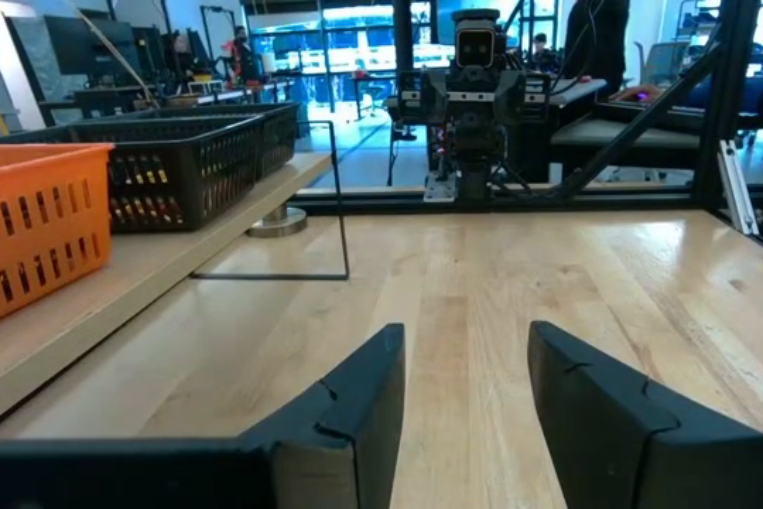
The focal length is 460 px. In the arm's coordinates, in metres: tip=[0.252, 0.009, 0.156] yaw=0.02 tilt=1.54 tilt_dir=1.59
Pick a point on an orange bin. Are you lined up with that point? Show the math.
Orange bin: pixel (36, 184)
Where the gripper would land if it went straight down: below the image
Error right in the image ~ -0.159 m
Error up in the image ~ 0.080 m
Image right, in the arm's axes = (cos(yaw), sin(yaw)) = (cos(0.02), sin(0.02)) = (1.000, 0.020)
Image up, in the arm's axes = (-sin(yaw), cos(yaw)) = (-0.020, 1.000)
Move = error right * image right + error up * image up = -0.159 * (1.000, 0.020) + 0.080 * (-0.020, 1.000) = (-0.161, 0.077) m
New position = tip + move = (0.252, 0.009) + (-0.161, 0.077) = (0.091, 0.086) m
Distance to move = sqrt((-0.161)**2 + 0.077**2) = 0.178 m
Lined up (within 0.02 m)? 0.178 >= 0.02, so no
